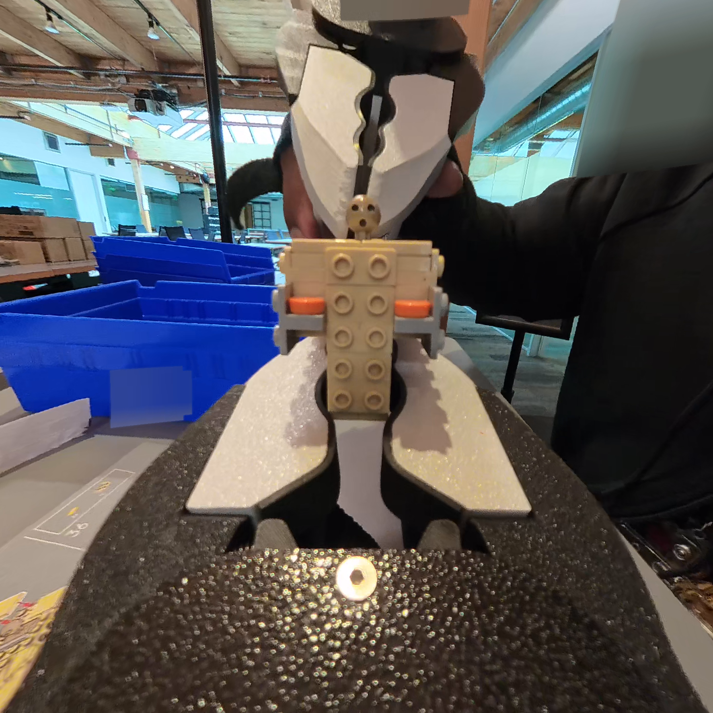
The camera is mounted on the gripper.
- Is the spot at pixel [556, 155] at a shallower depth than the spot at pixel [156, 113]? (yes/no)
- Yes.
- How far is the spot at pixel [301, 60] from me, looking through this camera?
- Approx. 0.13m.
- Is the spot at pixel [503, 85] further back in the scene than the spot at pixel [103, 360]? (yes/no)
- Yes.
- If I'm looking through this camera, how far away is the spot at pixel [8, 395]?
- Approx. 0.35m.
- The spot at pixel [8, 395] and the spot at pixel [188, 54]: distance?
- Approx. 6.53m.
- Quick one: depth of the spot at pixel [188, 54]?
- Approx. 4.74m.
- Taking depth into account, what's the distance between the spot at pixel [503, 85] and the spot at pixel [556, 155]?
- Approx. 1.12m.
